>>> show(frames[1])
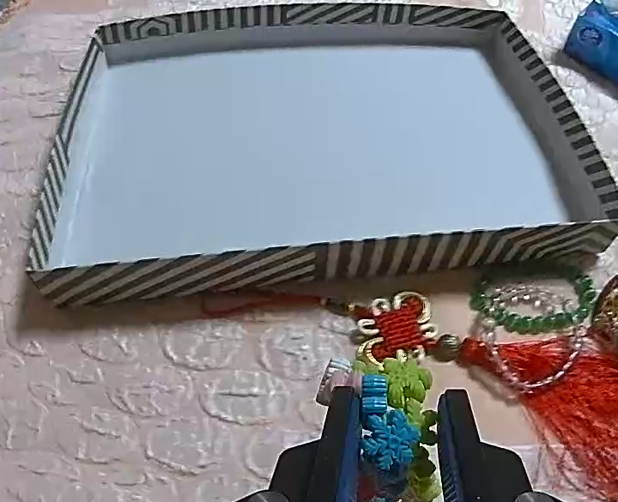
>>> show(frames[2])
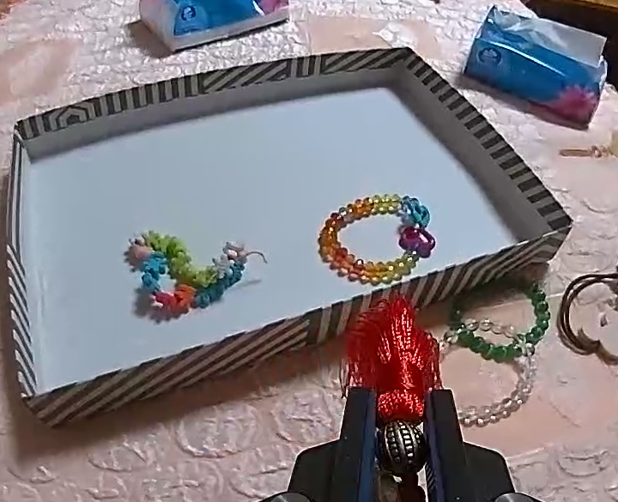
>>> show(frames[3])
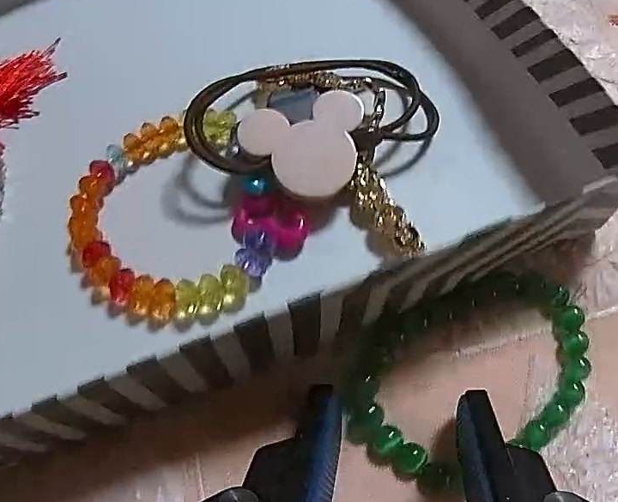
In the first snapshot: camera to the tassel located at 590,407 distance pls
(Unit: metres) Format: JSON {"result_m": 0.235}
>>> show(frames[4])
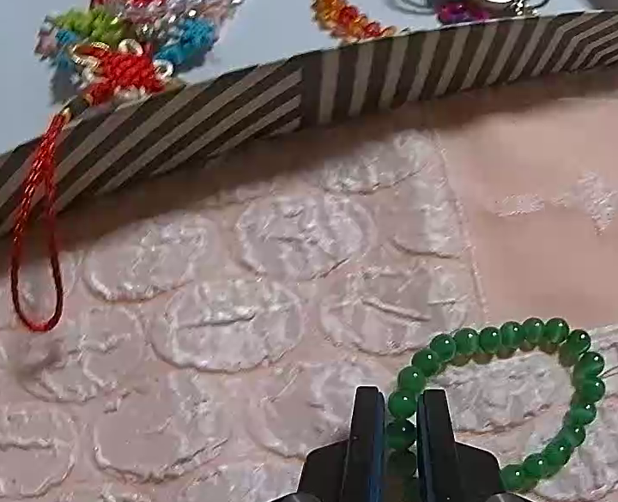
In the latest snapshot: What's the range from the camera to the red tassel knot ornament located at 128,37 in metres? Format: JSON {"result_m": 0.182}
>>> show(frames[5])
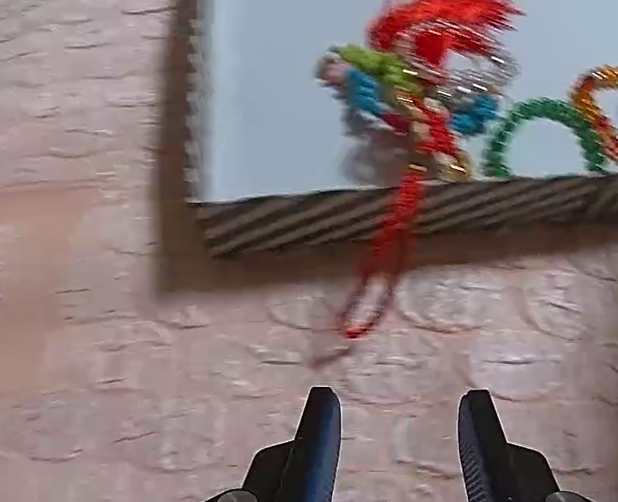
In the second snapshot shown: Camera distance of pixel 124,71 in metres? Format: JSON {"result_m": 0.449}
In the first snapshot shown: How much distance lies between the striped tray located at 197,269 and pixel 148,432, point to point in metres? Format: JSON {"result_m": 0.080}
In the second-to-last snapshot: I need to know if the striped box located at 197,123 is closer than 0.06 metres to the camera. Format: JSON {"result": false}
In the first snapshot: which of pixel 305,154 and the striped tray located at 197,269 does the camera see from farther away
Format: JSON {"result": "pixel 305,154"}
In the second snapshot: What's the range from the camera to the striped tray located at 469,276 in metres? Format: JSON {"result_m": 0.291}
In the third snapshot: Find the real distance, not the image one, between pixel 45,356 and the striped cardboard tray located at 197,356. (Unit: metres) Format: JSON {"result_m": 0.061}
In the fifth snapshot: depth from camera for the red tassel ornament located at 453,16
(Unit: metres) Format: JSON {"result_m": 0.258}
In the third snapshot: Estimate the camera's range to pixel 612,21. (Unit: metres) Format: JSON {"result_m": 0.211}
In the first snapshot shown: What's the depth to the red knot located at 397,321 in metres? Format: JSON {"result_m": 0.260}
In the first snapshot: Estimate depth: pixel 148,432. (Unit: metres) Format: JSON {"result_m": 0.231}
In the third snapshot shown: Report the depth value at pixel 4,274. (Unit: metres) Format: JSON {"result_m": 0.145}
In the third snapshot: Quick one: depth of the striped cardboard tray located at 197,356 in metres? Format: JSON {"result_m": 0.101}
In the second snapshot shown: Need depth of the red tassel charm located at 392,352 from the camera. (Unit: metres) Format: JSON {"result_m": 0.124}
